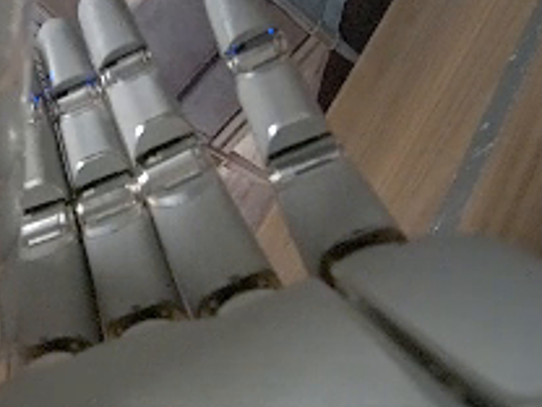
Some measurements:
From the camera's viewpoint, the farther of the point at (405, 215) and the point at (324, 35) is the point at (324, 35).
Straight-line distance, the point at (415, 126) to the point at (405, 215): 8.3 cm.
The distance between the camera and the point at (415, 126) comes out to 40.9 cm.
